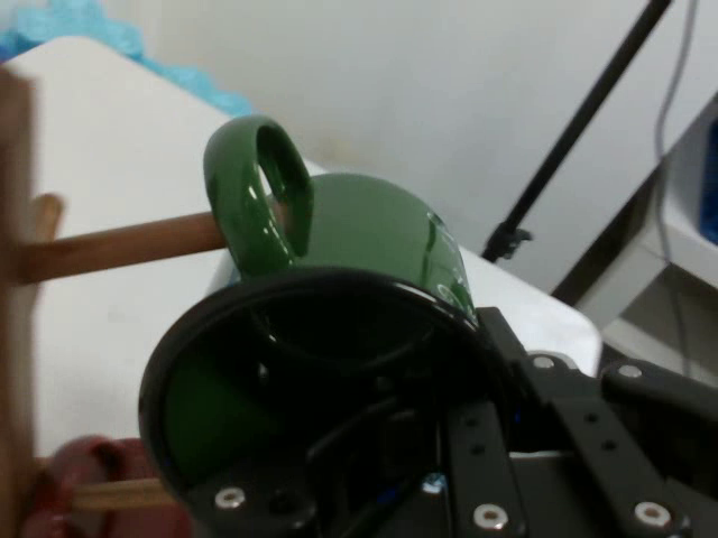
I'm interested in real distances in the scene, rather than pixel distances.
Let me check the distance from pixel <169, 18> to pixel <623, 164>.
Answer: 27.9 inches
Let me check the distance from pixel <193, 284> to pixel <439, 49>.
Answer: 23.1 inches
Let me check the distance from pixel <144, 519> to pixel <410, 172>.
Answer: 34.7 inches
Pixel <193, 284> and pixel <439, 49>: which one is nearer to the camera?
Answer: Pixel <193, 284>
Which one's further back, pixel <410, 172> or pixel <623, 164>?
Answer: Pixel <410, 172>
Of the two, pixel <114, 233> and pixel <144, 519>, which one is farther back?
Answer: Pixel <144, 519>
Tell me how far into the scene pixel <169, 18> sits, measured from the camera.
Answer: 41.6 inches
